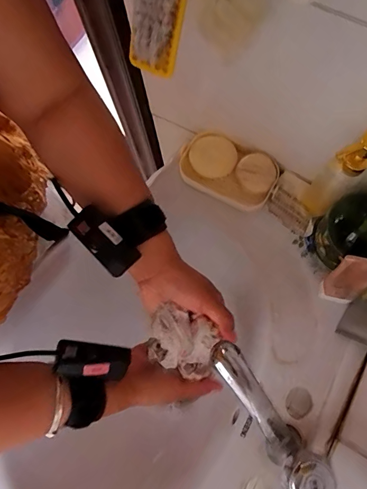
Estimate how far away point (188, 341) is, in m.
0.380
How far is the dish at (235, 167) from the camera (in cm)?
49.8
